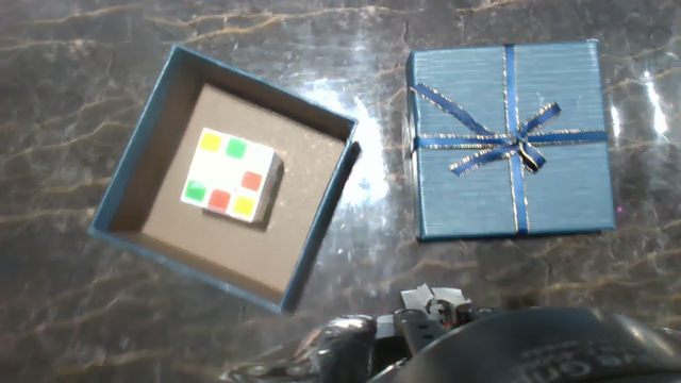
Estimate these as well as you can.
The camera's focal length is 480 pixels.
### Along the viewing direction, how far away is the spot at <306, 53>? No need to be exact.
It's about 42 cm away.

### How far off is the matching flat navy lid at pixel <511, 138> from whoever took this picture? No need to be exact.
Maybe 38 cm.

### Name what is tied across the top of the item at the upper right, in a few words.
A blue ribbon with a bow

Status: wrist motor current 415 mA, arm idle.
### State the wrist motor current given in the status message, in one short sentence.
The wrist motor current is 415 mA.

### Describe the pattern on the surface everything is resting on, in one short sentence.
The dark, shiny surface has lighter marble-like veins running across it.

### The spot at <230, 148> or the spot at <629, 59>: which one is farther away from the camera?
The spot at <629, 59> is farther.

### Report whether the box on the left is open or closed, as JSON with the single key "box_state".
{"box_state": "open"}

